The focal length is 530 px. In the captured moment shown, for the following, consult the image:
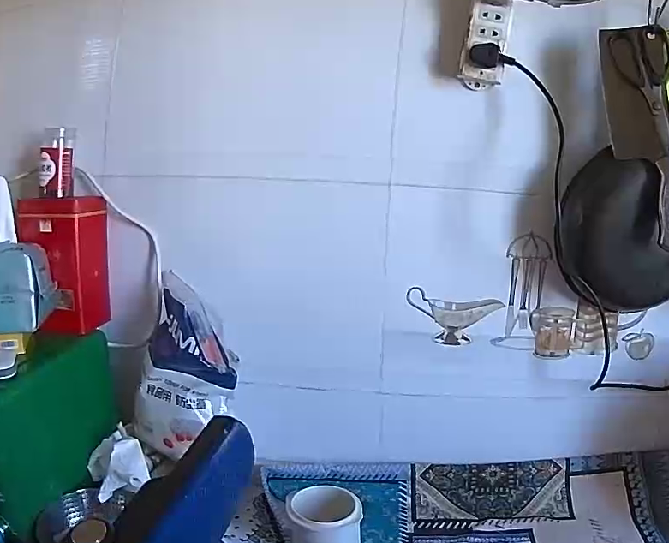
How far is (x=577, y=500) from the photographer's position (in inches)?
27.15

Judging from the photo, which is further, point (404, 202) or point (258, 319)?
point (258, 319)

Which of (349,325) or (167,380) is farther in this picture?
(349,325)

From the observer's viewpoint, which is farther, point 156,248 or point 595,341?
point 156,248

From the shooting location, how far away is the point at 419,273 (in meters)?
0.705

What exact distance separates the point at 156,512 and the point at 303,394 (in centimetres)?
68.6

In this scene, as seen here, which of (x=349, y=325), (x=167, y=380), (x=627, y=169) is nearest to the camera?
(x=627, y=169)

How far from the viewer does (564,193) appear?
654 millimetres

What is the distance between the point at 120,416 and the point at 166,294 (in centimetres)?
25.0

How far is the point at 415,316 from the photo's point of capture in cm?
71.7

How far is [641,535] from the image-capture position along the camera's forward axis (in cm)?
59.2

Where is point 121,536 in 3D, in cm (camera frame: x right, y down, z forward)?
(-4.1, 4.6, 8.1)

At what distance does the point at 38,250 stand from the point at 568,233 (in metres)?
0.705

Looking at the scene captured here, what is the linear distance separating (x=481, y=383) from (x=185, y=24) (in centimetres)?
67.6

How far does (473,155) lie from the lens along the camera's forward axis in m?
0.666

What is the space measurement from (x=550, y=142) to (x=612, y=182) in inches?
4.39

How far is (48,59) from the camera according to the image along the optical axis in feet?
2.383

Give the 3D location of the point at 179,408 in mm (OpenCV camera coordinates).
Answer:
(-212, 176, 661)

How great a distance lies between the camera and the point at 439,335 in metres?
0.717

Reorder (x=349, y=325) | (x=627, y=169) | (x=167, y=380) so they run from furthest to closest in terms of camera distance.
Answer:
(x=349, y=325), (x=167, y=380), (x=627, y=169)

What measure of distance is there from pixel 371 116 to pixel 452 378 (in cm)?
38.2

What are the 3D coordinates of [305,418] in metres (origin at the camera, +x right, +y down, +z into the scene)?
(-0.050, 0.217, 0.768)

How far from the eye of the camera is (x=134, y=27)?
699 millimetres
